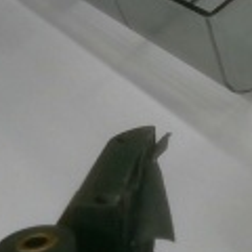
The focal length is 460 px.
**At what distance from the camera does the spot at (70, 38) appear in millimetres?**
227

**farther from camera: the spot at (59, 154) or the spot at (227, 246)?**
spot at (59, 154)

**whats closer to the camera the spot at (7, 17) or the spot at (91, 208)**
spot at (91, 208)

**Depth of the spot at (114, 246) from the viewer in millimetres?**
71

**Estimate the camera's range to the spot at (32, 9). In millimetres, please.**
253

